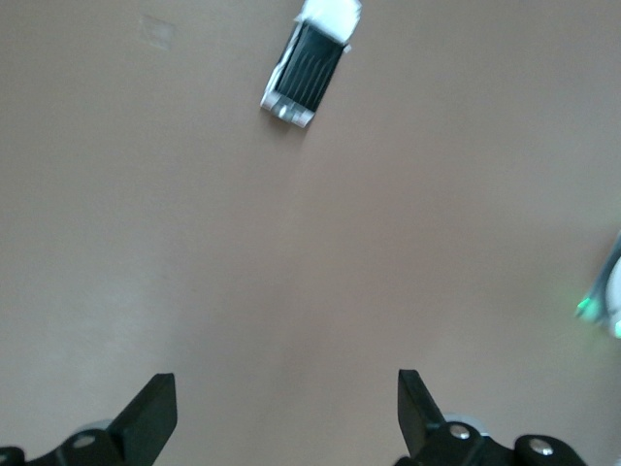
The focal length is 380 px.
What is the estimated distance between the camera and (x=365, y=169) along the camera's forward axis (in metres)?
0.420

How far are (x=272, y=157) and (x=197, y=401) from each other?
0.294 metres

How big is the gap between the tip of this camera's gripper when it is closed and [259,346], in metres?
0.288

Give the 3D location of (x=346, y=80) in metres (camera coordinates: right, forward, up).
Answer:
(0.035, 0.393, 0.165)

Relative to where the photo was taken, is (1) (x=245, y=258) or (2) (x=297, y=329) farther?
(2) (x=297, y=329)

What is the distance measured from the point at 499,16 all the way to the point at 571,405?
1.872ft

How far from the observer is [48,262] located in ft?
1.204

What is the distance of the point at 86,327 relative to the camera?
39.0 cm

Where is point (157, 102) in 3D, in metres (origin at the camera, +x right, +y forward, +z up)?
(-0.149, 0.357, 0.129)

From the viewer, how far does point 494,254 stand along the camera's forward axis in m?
0.486

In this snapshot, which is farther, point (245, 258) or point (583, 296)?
point (583, 296)

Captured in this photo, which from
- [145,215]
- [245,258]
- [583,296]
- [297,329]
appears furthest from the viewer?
[583,296]

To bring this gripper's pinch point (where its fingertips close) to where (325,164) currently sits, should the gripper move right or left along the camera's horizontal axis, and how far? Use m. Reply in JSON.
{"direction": "right", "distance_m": 0.023}

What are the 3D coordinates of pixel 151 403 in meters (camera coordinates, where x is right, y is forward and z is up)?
(-0.055, 0.127, -0.057)

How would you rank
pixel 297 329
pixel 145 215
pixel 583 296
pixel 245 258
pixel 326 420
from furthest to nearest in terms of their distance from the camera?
pixel 583 296 > pixel 326 420 > pixel 297 329 > pixel 245 258 > pixel 145 215

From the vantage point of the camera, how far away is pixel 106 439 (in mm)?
105

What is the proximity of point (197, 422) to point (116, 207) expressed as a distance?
267mm

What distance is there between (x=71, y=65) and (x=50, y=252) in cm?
17.7

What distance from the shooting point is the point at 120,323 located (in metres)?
0.397

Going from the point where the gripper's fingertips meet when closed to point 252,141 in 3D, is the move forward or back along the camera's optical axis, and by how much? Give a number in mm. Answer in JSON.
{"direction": "forward", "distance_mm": 221}

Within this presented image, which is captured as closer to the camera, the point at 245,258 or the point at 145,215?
the point at 145,215

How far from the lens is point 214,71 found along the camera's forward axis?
1.189 ft

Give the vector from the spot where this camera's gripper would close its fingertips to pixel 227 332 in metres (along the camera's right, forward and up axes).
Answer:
(-0.087, 0.262, -0.046)

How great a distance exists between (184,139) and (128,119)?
0.053 metres

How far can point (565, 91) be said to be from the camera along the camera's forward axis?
45.5cm

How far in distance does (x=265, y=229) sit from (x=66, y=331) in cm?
23.1

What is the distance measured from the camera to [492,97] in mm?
435
